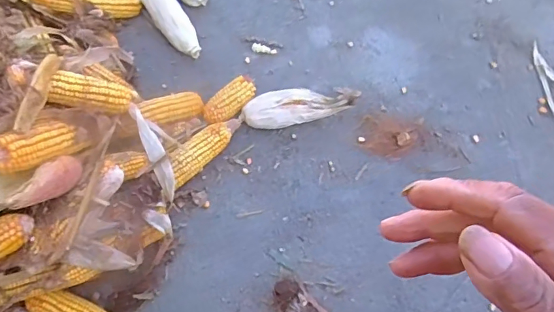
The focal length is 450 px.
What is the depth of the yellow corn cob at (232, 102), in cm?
78.0
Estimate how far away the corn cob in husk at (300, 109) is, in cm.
77.5
